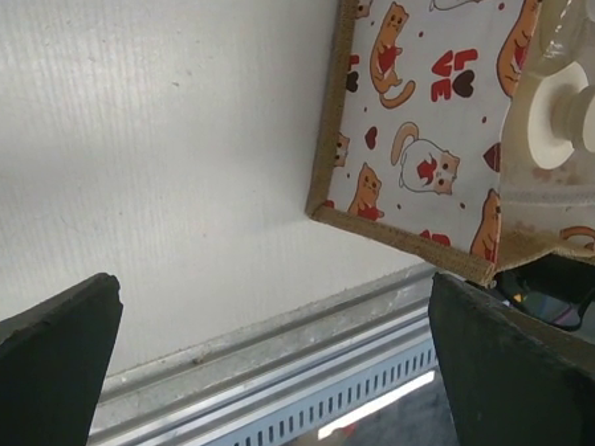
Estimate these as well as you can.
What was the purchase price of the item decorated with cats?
The photograph cannot show its price.

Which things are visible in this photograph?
The photograph shows a pale flat surface, a cat-patterned item with a brown border, a round cream-coloured object, grey rails or slats along an edge, and two dark gripper fingers.

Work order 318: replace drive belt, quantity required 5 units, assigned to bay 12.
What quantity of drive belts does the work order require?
The work order requires 5 units.

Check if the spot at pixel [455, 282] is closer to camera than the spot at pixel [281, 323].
Yes.

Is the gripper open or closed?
The gripper is open, with a wide gap between its two dark fingers.

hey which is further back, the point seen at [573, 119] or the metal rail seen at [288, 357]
The metal rail.

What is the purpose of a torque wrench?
A torque wrench is used to tighten a fastener to a specified torque.

